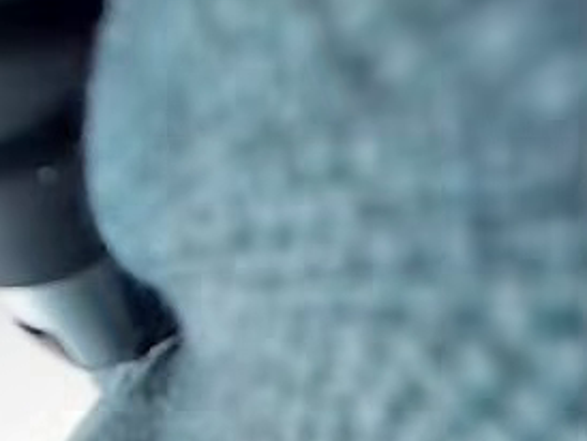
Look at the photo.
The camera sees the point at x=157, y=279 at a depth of 73 mm.
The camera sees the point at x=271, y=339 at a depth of 64 mm.
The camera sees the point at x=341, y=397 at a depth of 63 mm.
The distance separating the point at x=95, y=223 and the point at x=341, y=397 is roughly 36 mm.
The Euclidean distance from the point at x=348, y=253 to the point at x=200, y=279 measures 19 mm.
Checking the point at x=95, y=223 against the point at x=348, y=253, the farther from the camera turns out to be the point at x=95, y=223.
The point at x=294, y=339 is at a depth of 63 mm.
